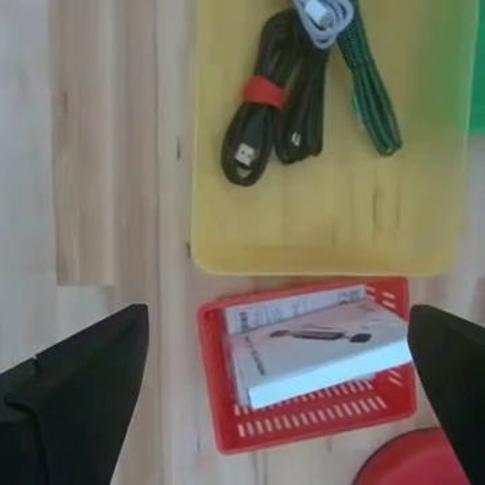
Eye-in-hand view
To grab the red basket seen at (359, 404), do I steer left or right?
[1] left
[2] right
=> 2
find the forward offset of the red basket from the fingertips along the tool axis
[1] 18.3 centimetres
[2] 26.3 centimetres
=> 1
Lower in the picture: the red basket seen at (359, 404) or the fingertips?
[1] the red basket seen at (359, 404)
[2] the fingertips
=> 1
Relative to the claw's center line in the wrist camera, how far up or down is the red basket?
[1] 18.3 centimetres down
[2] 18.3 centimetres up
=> 1
